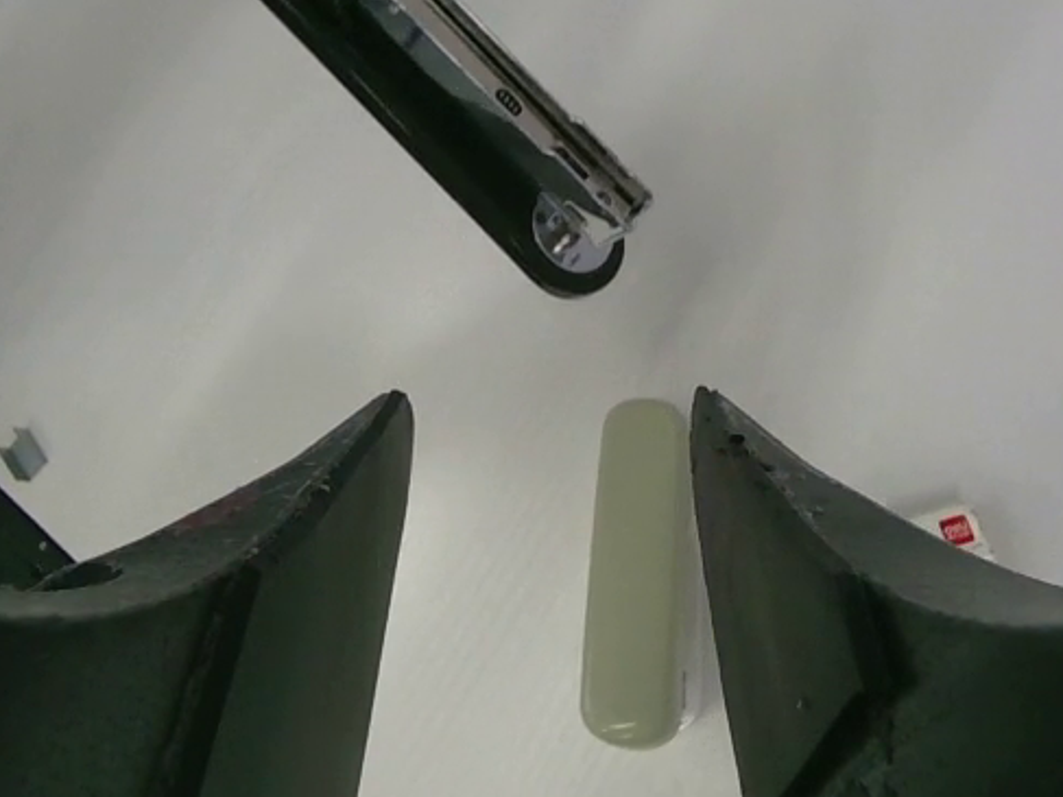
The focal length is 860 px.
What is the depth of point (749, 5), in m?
0.353
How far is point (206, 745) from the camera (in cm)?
6.4
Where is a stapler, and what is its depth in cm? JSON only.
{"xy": [420, 49], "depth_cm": 21.5}
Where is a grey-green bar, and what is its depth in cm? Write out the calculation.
Pixel: (638, 573)
Edges: (641, 398), (641, 747)
Size in pixels = 747 - 398 = 349 px
Real size ≈ 10.3 cm
Depth = focal length × real size / size in pixels = 860 × 10.3 / 349 = 25.4 cm
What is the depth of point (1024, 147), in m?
0.304
